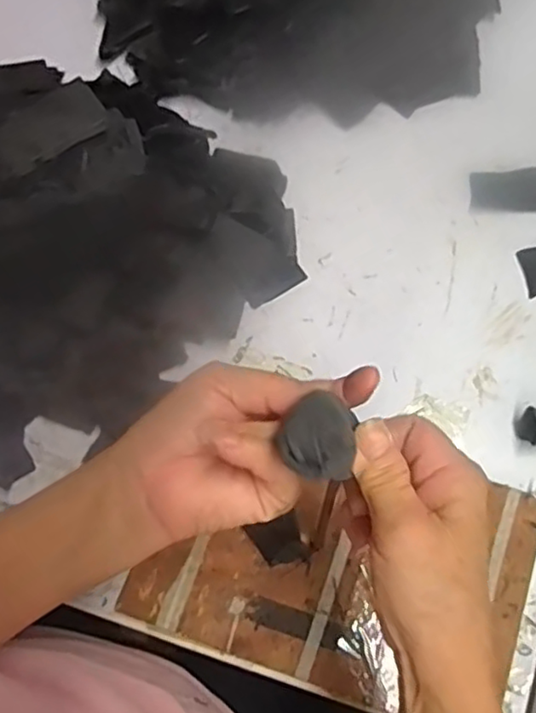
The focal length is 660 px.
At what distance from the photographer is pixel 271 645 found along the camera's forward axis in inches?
17.37

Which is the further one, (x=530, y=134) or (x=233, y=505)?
(x=530, y=134)

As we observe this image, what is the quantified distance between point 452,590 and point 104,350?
1.079 feet

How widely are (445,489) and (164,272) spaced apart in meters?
0.307

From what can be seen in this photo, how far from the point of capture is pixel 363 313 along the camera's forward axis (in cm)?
54.7

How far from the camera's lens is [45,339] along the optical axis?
48.9 centimetres

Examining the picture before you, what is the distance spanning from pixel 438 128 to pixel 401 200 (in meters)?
0.083

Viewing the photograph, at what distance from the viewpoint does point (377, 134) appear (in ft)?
2.008

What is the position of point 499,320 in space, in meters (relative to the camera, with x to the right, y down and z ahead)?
(0.194, -0.028, 0.540)

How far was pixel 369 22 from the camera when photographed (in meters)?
0.622

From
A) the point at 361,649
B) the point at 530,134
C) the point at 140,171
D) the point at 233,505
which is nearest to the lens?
the point at 233,505

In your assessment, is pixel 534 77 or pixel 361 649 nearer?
pixel 361 649

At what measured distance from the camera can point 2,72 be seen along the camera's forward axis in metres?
0.645

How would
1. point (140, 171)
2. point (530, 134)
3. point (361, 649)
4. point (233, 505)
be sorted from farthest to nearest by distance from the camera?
point (530, 134) → point (140, 171) → point (361, 649) → point (233, 505)

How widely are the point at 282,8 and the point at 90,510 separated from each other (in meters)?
0.500

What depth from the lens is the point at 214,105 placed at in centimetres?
61.9

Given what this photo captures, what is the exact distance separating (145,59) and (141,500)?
48.0 cm

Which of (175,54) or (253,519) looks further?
(175,54)

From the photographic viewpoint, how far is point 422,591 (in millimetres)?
248

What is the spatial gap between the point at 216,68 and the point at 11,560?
47.9cm

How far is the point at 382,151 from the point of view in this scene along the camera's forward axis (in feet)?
1.988

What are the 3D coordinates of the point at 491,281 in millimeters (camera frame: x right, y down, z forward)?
(191, -62, 555)

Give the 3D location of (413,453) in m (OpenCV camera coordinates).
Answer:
(0.064, 0.043, 0.281)
